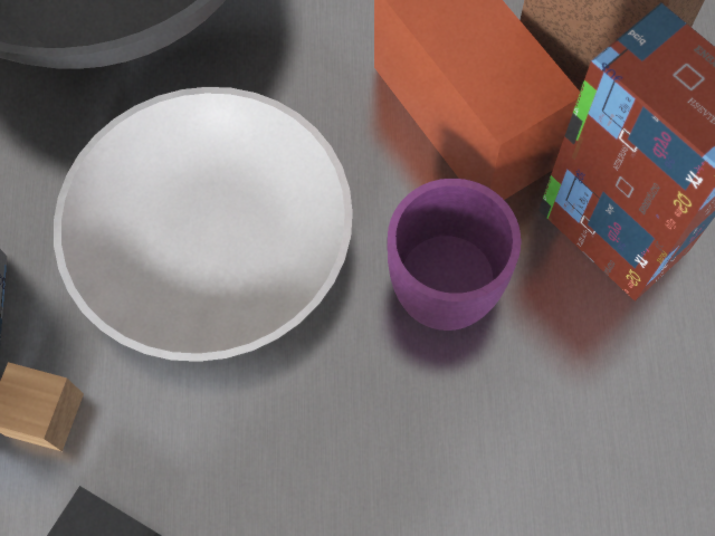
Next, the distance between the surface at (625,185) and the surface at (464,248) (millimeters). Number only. 79
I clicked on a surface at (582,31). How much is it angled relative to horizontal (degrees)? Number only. 90
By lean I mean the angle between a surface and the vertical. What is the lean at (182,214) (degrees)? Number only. 90
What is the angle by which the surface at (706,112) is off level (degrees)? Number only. 0
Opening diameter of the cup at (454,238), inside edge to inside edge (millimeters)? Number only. 41
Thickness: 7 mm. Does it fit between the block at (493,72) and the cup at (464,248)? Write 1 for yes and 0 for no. 1
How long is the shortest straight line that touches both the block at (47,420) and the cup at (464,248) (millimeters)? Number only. 123
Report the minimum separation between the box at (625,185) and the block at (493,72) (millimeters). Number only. 9
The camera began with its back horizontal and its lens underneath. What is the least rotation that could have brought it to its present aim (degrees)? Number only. 21
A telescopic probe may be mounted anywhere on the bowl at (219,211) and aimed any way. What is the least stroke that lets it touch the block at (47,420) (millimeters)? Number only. 21
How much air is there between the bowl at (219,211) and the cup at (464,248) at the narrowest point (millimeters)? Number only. 15
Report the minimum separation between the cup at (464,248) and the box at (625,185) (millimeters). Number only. 25
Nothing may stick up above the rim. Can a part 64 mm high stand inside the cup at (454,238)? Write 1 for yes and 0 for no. 0
